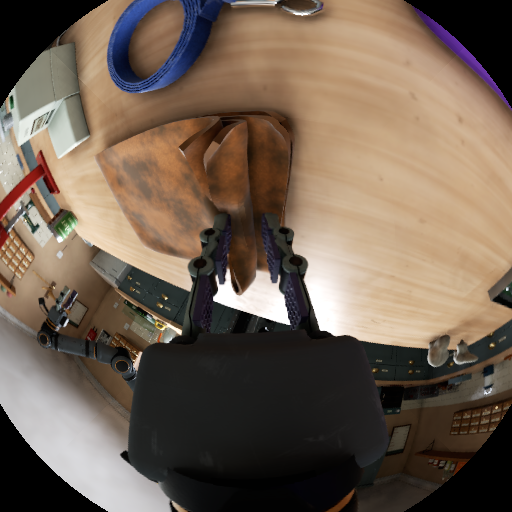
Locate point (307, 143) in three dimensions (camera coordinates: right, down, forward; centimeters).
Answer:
(3.6, -7.9, 10.4)

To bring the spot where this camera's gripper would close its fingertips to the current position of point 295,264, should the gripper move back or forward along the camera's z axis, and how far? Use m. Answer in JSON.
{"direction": "back", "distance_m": 0.043}

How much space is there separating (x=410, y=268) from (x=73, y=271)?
310.7cm

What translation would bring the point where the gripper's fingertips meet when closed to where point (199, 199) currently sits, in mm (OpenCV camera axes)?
(-44, -36, 13)

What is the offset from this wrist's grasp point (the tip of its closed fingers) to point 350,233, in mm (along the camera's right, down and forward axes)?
(94, -5, 8)

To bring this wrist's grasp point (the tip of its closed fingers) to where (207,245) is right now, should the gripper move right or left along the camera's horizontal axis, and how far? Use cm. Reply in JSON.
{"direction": "left", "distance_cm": 2.5}

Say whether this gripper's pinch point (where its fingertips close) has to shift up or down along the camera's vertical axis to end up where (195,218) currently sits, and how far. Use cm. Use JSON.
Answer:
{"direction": "up", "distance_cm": 2.3}

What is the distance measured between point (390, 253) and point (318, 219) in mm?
85

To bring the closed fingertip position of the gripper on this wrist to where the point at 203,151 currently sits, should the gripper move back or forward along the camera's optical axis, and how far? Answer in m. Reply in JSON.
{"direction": "back", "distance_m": 0.044}

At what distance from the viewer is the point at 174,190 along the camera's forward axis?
0.152 m

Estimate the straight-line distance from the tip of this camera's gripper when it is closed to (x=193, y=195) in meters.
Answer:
0.065

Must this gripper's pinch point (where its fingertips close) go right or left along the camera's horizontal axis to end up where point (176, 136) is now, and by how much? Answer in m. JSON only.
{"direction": "left", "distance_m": 0.053}

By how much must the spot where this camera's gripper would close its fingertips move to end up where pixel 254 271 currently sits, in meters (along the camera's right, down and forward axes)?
(0.006, 0.032, 0.050)

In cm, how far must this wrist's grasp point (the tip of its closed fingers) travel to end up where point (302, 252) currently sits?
7.7

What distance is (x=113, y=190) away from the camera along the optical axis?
0.577 ft

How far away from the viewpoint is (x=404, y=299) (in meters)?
0.181

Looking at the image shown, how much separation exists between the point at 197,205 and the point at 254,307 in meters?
0.248

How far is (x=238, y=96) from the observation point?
0.090 metres

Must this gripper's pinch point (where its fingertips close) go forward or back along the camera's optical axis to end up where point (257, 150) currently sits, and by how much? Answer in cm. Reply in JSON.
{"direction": "back", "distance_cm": 2.7}

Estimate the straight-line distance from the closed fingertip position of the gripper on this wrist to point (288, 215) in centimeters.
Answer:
4.7
